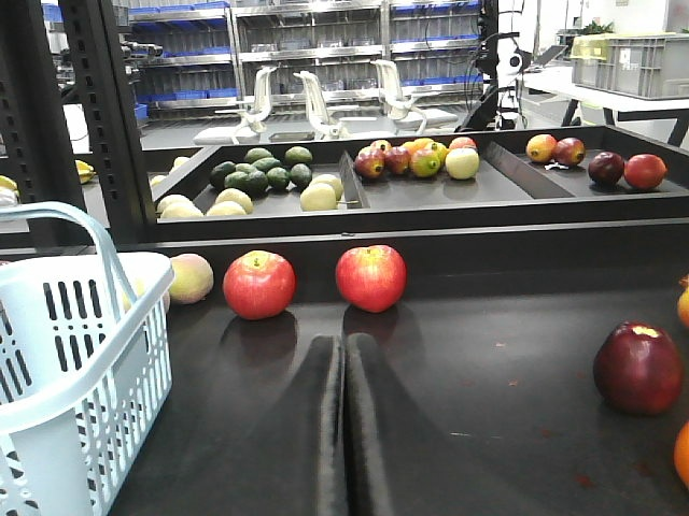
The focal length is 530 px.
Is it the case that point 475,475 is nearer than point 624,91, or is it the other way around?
point 475,475

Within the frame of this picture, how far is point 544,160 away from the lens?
1.442 meters

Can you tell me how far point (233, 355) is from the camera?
66.1 cm

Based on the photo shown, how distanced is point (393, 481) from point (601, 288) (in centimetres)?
79.3

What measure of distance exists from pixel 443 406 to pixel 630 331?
19.2 centimetres

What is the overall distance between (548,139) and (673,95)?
2.789 ft

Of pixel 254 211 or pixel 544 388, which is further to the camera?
pixel 254 211

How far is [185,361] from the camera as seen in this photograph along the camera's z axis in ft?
2.143

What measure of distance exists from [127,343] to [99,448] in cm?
8.0

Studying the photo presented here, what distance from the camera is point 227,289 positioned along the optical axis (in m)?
0.717

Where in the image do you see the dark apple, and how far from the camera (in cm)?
(637, 369), 48.3 cm

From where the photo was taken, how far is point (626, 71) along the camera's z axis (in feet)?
6.750

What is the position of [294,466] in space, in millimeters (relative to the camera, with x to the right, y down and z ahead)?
(-6, 29, 68)

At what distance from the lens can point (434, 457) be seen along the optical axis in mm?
72

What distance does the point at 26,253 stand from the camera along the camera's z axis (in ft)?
2.829

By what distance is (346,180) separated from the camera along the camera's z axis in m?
1.336

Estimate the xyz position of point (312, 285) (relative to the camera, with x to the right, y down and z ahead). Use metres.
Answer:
(-0.046, 0.068, 0.834)

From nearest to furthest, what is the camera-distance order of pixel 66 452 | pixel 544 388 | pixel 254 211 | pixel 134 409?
pixel 66 452 → pixel 134 409 → pixel 544 388 → pixel 254 211
